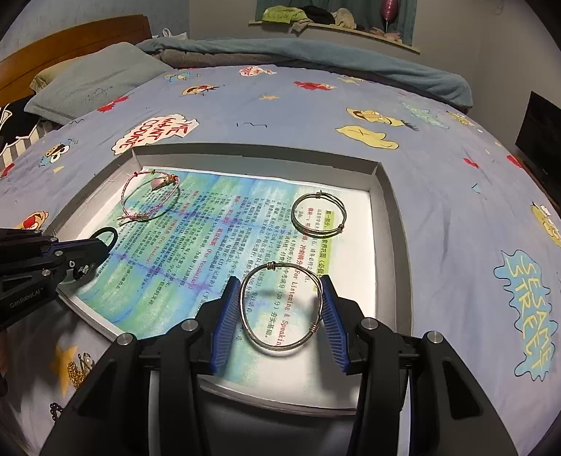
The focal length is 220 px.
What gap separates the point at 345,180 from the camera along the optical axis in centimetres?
20.4

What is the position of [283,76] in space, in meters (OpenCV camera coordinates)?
(0.013, -0.539, 0.666)

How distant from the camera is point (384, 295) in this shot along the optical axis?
125mm

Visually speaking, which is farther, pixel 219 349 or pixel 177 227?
pixel 177 227

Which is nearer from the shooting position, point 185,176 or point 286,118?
point 185,176

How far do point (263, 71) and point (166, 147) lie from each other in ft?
2.335

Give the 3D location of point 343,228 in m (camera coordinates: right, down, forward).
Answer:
(0.050, 0.000, 0.173)

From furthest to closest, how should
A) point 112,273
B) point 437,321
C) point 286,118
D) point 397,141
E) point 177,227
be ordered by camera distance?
1. point 286,118
2. point 397,141
3. point 177,227
4. point 112,273
5. point 437,321

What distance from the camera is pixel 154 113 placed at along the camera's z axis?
1.325 feet

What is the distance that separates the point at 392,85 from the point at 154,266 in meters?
1.105

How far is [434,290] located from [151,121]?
51.7cm

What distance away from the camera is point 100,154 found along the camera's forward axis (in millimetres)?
285

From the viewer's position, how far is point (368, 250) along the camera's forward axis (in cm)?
16.0

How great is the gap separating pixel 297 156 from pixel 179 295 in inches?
6.12

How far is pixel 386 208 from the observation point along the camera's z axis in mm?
158

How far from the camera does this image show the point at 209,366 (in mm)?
61

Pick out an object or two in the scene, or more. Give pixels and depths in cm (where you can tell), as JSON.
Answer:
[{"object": "rolled blanket", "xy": [317, 59], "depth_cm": 80.8}, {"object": "grey shallow box", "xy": [393, 222], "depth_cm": 14.2}, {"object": "silver wire bangle", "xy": [318, 215]}, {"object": "pink cord bracelet", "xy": [149, 202]}]

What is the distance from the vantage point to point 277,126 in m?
0.325
